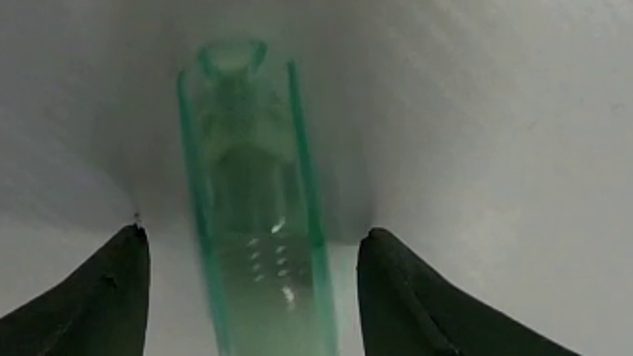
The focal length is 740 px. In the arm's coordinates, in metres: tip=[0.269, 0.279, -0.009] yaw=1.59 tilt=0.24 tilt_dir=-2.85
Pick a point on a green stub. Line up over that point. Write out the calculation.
Green stub: at (255, 196)
Spot straight below the gripper: (252, 242)
Offset right in the image ≈ 0.001 m
Offset up in the image ≈ 0.013 m
Image right, in the arm's axes = (cos(yaw), sin(yaw)) = (cos(1.59), sin(1.59)) = (-0.019, 1.000)
Image up, in the arm's axes = (-sin(yaw), cos(yaw)) = (-1.000, -0.019)
Move = offset right × image right + offset up × image up = 0.001 × (-0.019, 1.000) + 0.013 × (-1.000, -0.019) = (-0.013, 0.001) m
Goal = tip + move = (0.269, 0.279) + (-0.013, 0.001) = (0.256, 0.280) m
Length of the move = √((-0.013)² + 0.001²) = 0.013 m
Already lined up (within 0.02 m)? 0.013 < 0.02, so yes
